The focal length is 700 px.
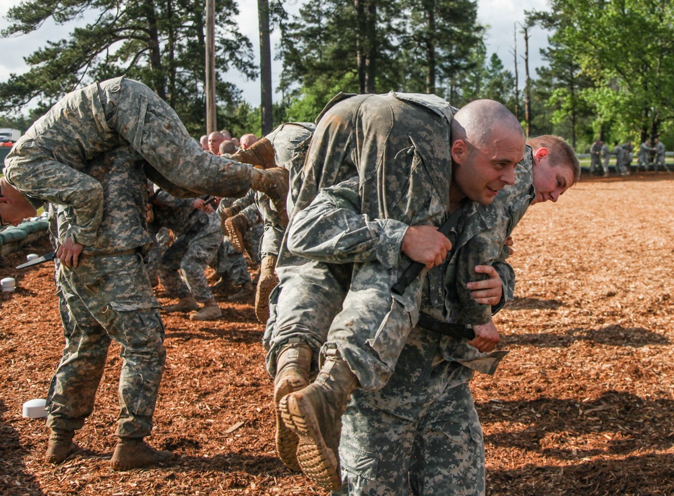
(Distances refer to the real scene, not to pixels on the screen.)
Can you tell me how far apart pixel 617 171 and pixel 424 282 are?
107 feet

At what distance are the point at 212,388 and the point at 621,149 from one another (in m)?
29.2

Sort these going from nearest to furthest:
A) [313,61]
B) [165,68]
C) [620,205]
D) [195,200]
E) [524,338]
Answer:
[524,338] → [195,200] → [620,205] → [165,68] → [313,61]

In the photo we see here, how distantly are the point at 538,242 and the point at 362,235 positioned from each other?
1068 centimetres

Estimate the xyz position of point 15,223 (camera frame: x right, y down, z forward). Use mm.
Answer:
(-2255, -170, 4926)

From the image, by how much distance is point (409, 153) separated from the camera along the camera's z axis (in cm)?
263

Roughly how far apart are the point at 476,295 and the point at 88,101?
2.51 metres

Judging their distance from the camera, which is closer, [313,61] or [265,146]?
[265,146]

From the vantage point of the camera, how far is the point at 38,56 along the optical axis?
83.8 ft

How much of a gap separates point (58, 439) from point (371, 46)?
2914 centimetres

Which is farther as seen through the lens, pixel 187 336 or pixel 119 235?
pixel 187 336

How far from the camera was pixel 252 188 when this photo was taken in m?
4.22

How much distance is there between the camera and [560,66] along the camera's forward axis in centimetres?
5388

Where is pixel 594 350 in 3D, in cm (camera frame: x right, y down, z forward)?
(238, 96, 651)

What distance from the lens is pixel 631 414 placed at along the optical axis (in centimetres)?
507

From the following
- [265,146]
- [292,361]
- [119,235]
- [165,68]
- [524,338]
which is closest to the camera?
[292,361]

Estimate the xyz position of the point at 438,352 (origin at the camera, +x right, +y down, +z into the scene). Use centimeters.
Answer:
(42, 44, 294)

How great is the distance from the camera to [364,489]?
2844 millimetres

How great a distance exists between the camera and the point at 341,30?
31922 millimetres

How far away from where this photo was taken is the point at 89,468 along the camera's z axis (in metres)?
4.44

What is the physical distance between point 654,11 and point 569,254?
25.7 m

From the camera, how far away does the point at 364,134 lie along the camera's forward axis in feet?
8.78

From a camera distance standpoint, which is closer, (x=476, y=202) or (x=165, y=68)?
(x=476, y=202)
